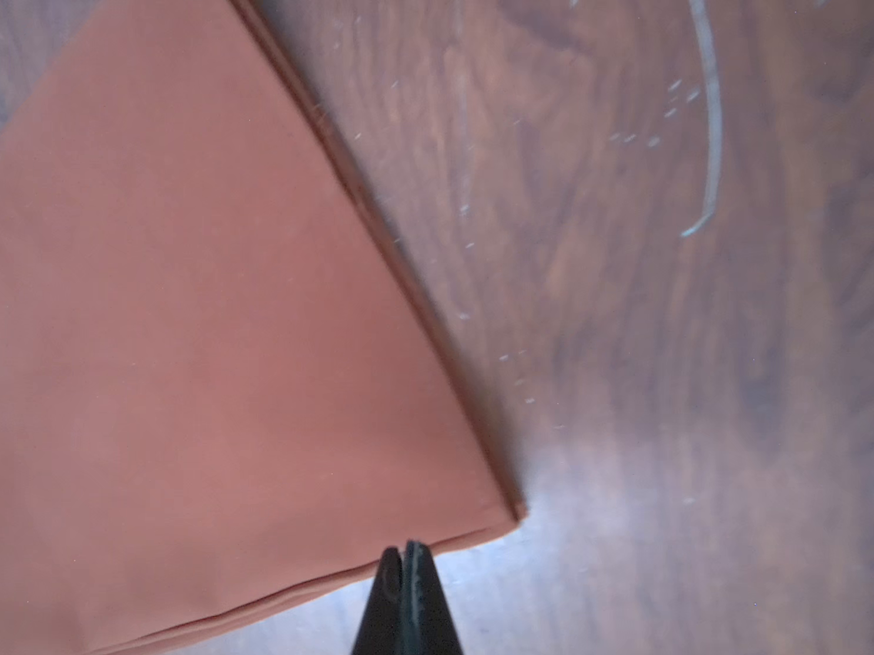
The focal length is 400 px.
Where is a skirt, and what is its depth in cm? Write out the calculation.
Position in the image: (168, 365)
Endpoints: (22, 106), (206, 638)
Size in the image = √((206 - 22)² + (638 - 106)²) = 563 px
Real size ≈ 24.4 cm
Depth = focal length × real size / size in the image = 400 × 24.4 / 563 = 17.3 cm
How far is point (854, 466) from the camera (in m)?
0.125
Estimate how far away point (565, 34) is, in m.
0.131
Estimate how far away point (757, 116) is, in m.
0.122
